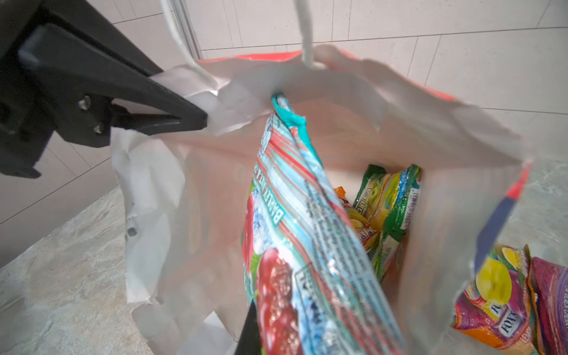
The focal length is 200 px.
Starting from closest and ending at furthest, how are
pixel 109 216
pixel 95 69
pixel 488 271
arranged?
pixel 95 69
pixel 488 271
pixel 109 216

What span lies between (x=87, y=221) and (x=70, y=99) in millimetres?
493

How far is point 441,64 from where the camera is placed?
15.76 inches

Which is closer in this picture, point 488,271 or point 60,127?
point 60,127

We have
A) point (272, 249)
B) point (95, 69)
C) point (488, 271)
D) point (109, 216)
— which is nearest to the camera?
point (272, 249)

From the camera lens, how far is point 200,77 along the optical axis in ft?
0.364

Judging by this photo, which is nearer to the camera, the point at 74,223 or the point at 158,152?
the point at 158,152

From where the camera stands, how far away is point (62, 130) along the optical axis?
124 millimetres

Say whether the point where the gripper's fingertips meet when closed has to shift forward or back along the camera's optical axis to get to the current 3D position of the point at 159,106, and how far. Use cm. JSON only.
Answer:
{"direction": "forward", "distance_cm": 2.9}

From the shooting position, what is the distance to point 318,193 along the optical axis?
0.070 metres

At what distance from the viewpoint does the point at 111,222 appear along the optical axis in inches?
17.69

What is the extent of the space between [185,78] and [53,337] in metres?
0.425

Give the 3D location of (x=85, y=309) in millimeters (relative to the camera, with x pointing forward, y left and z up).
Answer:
(318, 302, -177)

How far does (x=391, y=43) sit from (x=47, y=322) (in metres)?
0.784

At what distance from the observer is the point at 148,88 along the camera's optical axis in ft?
0.383

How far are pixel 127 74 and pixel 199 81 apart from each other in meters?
0.041

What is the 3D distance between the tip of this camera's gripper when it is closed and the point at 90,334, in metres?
0.364

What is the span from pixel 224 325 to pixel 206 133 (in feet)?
0.781

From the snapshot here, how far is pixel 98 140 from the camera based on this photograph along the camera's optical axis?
134mm

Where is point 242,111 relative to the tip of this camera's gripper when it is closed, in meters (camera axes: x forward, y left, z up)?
(0.032, 0.019, 0.097)

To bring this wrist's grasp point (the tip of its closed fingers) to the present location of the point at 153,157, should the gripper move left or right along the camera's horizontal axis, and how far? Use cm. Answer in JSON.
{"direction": "left", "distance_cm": 8.8}

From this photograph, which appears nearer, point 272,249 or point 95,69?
point 272,249

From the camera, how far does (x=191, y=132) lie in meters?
0.153

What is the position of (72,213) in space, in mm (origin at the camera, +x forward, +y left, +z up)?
(526, 534, -53)

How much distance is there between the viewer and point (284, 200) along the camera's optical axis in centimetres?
7.6

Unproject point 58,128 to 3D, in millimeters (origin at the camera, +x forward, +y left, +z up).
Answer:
(122, 132, 37)

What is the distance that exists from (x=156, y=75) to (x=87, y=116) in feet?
0.153
